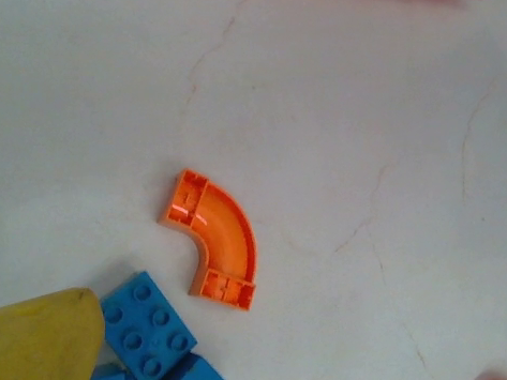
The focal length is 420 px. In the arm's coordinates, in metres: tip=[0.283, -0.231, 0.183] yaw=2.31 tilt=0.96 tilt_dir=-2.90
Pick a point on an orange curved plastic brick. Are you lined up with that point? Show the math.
Orange curved plastic brick: pixel (212, 239)
Going straight down, the gripper lands at: (146, 309)
Offset right in the image: about 0.035 m
Offset up in the image: about 0.038 m
Image right, in the arm's axes = (cos(yaw), sin(yaw)) = (cos(2.31), sin(2.31)) = (-0.674, 0.739)
Image up, in the arm's axes = (-sin(yaw), cos(yaw)) = (-0.739, -0.674)
Move = offset right * image right + offset up * image up = 0.035 * (-0.674, 0.739) + 0.038 * (-0.739, -0.674) = (-0.052, 0.000) m
Goal = tip + move = (0.283, -0.231) + (-0.052, 0.000) = (0.231, -0.231) m
Length of the move = sqrt((-0.052)^2 + 0.000^2) = 0.052 m
Lined up (within 0.02 m)? 0.052 >= 0.02, so no
